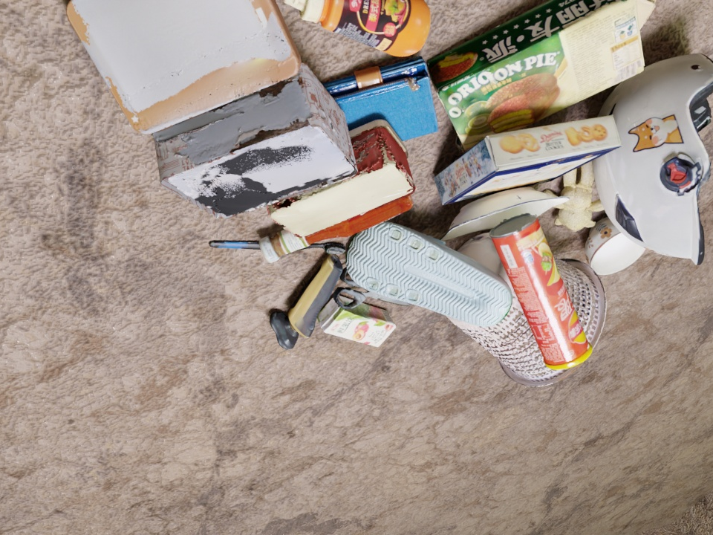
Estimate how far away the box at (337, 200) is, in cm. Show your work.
Edges: (283, 228), (391, 127)
True size across the line of sight ~ 17.6 cm
Size in pixels = sqrt((391 - 283)**2 + (228 - 127)**2) = 148 px
Focal length ~ 680 px
Depth = focal length * true size / size in pixels = 680 * 17.6 / 148 = 80.9 cm
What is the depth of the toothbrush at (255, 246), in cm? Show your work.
Edges: (209, 245), (346, 248)
True size across the line of sight ~ 18.6 cm
Size in pixels = sqrt((346 - 209)**2 + (248 - 245)**2) = 137 px
Depth = focal length * true size / size in pixels = 680 * 18.6 / 137 = 92.3 cm
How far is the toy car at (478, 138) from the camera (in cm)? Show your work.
Edges: (457, 144), (509, 132)
True size across the line of sight ~ 7.0 cm
Size in pixels = sqrt((509 - 457)**2 + (144 - 132)**2) = 53 px
Depth = focal length * true size / size in pixels = 680 * 7.0 / 53 = 89.8 cm
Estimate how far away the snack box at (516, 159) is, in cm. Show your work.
Edges: (433, 178), (618, 133)
True size across the line of sight ~ 24.5 cm
Size in pixels = sqrt((618 - 433)**2 + (178 - 133)**2) = 190 px
Depth = focal length * true size / size in pixels = 680 * 24.5 / 190 = 87.7 cm
